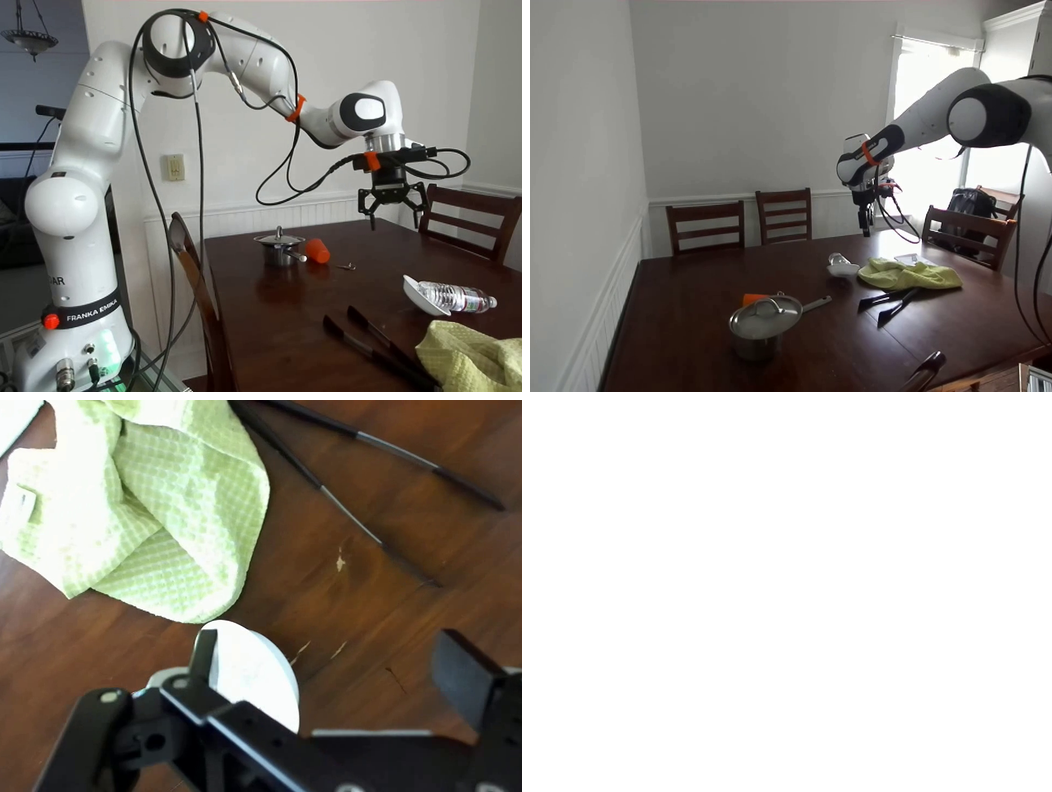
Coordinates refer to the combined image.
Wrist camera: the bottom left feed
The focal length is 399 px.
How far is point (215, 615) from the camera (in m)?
0.42
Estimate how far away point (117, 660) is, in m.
0.46
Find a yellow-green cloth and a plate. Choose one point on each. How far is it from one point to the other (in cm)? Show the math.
Yellow-green cloth: pixel (184, 536), depth ≈ 39.1 cm
Plate: pixel (254, 672), depth ≈ 36.4 cm
Offset in the image plane ≈ 14.5 cm
Depth offset = 39.1 − 36.4 = 2.7 cm
Distance = √(offset in the image plane² + depth offset²) = √(14.5² + 2.7²) = 14.7 cm
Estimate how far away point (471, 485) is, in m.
0.36
